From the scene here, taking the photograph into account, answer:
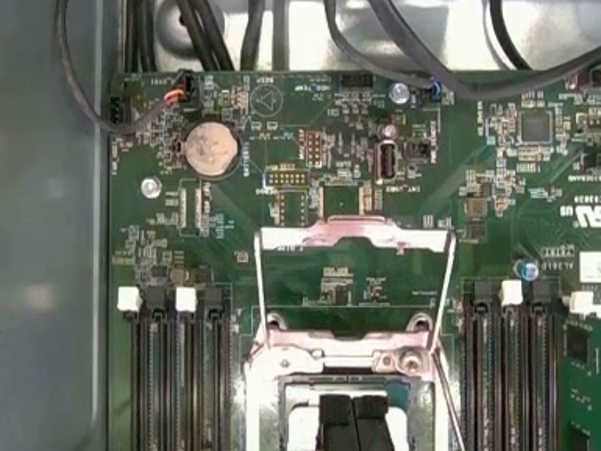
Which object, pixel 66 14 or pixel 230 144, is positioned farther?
pixel 230 144

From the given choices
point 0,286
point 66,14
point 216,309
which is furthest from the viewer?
point 216,309

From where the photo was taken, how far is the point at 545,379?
22.9cm

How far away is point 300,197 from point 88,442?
116 mm

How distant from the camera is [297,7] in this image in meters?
0.247

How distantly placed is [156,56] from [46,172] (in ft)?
0.270

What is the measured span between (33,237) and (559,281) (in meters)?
0.183

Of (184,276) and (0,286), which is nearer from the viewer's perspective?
(0,286)

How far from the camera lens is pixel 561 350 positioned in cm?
22.4

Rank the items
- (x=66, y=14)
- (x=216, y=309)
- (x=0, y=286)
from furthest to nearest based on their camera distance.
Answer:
(x=216, y=309) → (x=66, y=14) → (x=0, y=286)

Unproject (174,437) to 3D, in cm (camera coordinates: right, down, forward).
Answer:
(-4.7, 7.9, 23.8)

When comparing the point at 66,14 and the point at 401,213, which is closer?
the point at 66,14

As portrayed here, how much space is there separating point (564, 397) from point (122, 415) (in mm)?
162

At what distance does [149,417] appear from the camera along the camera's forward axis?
9.36 inches

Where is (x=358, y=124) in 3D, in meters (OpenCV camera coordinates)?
(0.022, -0.039, 0.233)

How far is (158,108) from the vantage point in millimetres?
217

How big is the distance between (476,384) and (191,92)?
0.150 m

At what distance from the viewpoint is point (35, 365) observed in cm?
18.8

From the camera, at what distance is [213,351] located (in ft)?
0.773

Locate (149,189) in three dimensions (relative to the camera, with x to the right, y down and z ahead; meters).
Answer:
(-0.057, -0.014, 0.236)

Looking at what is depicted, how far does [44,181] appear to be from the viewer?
192 millimetres

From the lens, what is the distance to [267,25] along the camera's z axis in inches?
9.77

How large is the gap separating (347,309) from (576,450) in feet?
0.305
